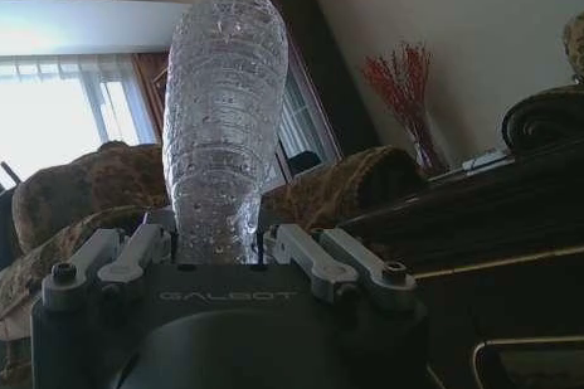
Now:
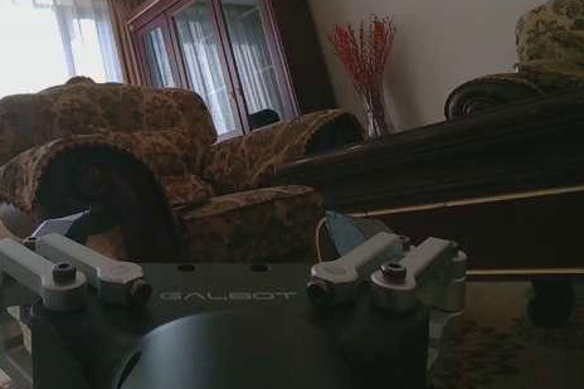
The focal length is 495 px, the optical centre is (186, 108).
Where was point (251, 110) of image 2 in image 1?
[289, 154]
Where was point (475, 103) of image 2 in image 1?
[536, 123]
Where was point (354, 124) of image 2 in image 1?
[406, 160]
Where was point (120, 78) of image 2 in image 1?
[152, 139]
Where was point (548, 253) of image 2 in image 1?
out of view
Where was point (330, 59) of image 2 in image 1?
[365, 93]
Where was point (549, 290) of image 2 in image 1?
out of view
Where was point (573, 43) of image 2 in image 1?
out of view
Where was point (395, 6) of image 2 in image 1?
[426, 31]
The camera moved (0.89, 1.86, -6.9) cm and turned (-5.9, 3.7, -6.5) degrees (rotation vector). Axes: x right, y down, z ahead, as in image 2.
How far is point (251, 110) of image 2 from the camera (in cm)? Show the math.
Same point in image 1: (289, 154)
Lens distortion: small
With the camera's turn undone = (289, 154) rotated by (5.9, -3.7, 6.5) degrees = (253, 112)
Disparity in x = 253 − 251 = 2 px, too small to triangulate
Estimated depth ≈ 333.5 cm
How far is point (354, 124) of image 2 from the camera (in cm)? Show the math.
Same point in image 1: (406, 160)
Lens distortion: small
With the camera's turn undone = (406, 160) rotated by (5.9, -3.7, 6.5) degrees = (363, 130)
Disparity in x = 363 − 354 = 9 px, too small to triangulate
Estimated depth ≈ 165.9 cm
